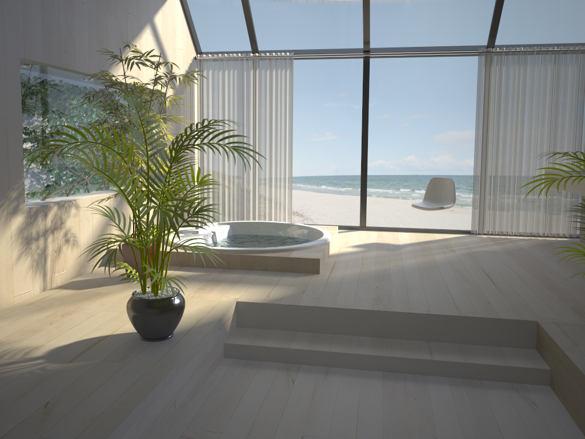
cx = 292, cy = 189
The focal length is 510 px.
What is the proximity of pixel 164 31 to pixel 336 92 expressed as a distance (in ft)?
36.7

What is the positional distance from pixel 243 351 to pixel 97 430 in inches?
50.9

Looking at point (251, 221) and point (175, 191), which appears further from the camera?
point (251, 221)

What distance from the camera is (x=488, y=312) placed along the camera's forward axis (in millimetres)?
3110

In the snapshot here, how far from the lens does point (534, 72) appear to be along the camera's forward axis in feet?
18.0

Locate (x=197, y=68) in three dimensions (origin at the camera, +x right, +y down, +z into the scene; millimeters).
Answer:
(-1178, -1488, 6262)

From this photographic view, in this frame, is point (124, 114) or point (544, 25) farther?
point (544, 25)

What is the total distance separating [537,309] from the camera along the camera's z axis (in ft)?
10.5

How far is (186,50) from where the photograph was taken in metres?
5.91

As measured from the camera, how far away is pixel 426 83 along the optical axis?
1564cm

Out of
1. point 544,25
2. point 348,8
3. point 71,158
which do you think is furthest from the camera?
point 348,8

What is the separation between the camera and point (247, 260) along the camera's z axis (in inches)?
162

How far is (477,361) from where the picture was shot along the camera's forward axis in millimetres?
2810

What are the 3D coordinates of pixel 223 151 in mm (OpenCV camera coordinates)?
(-858, -462, 6249)

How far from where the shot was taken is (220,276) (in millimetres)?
3912

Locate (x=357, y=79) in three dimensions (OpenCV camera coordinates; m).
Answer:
(2.05, -3.46, 15.99)

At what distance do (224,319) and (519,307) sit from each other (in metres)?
1.86

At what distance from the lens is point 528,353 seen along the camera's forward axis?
2.92 metres

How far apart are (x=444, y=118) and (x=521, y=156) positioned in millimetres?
10352

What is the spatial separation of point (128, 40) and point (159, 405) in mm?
3427

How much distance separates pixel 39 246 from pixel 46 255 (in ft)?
0.35

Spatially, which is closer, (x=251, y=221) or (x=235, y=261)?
(x=235, y=261)

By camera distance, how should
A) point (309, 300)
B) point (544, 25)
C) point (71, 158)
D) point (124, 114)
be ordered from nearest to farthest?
point (124, 114), point (309, 300), point (71, 158), point (544, 25)
